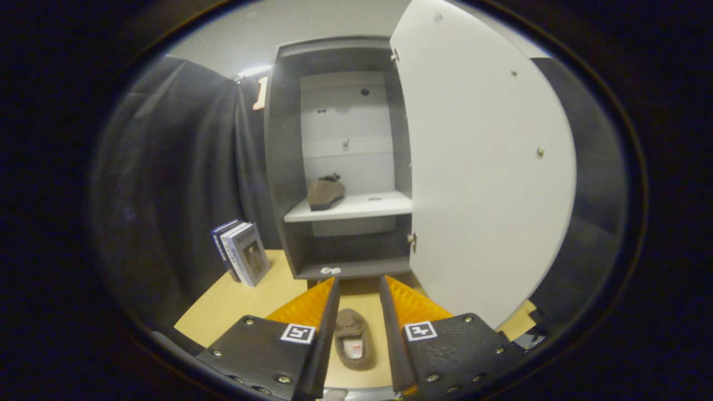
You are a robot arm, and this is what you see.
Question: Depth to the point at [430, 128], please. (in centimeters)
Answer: Looks like 31.0 cm.

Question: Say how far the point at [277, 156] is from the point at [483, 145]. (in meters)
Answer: 0.441 m or so.

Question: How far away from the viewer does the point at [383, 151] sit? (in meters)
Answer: About 0.684 m from the camera.

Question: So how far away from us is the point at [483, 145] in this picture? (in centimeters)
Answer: Around 18.8 cm.

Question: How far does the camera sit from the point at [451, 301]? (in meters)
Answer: Approximately 0.287 m.

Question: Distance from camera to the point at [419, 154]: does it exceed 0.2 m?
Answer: Yep.

